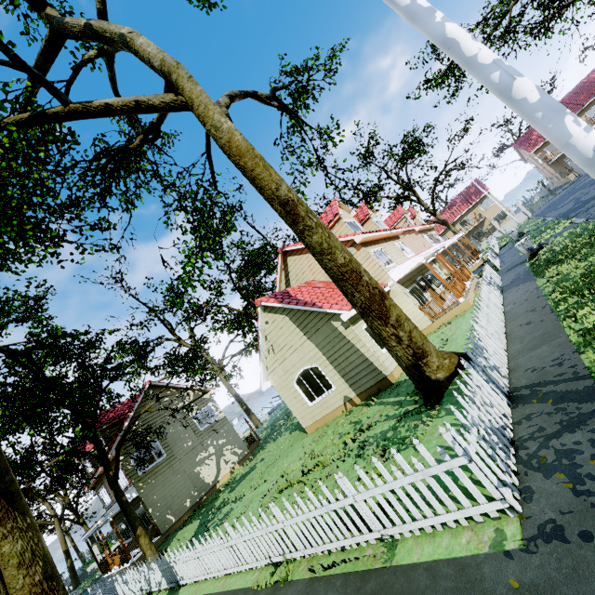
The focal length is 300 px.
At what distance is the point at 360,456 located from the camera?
771 centimetres

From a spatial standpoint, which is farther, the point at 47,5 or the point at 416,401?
the point at 47,5

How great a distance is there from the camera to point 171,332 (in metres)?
47.5

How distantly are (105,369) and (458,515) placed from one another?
56.9 ft

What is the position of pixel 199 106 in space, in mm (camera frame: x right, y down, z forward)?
(-3117, -6071, 9453)

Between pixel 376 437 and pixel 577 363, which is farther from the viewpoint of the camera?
pixel 376 437

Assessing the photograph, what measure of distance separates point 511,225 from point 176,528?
159 feet

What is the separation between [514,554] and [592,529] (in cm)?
75

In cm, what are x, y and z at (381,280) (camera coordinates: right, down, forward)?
(462, -94, 1634)

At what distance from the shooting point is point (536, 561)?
111 inches

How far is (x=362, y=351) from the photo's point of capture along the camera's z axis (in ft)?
40.5

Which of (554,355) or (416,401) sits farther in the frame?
(416,401)

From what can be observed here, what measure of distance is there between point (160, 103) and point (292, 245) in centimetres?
1028

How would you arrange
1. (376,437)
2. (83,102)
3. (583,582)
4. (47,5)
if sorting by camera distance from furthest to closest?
(47,5) > (83,102) > (376,437) > (583,582)

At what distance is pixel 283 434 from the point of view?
73.0 feet

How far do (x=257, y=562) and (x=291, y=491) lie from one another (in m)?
2.83

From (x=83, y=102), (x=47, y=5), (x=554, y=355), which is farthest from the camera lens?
(x=47, y=5)

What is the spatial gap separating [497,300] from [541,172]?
57054 mm

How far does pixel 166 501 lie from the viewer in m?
19.5

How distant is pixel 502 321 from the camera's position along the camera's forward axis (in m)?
9.07

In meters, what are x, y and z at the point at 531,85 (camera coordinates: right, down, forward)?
(2.17, -1.97, 2.76)

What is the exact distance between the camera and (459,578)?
3.18 meters

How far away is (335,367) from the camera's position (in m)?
13.3
